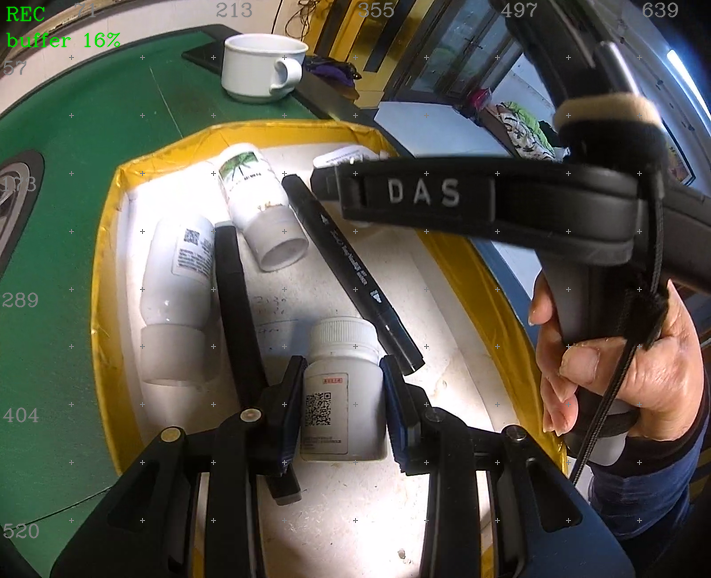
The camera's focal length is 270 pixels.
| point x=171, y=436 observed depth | 6 centimetres |
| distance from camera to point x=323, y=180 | 14 centimetres |
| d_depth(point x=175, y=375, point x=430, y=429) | 2 centimetres |
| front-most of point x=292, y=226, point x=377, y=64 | Point x=292, y=226 |
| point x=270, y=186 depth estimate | 14 centimetres |
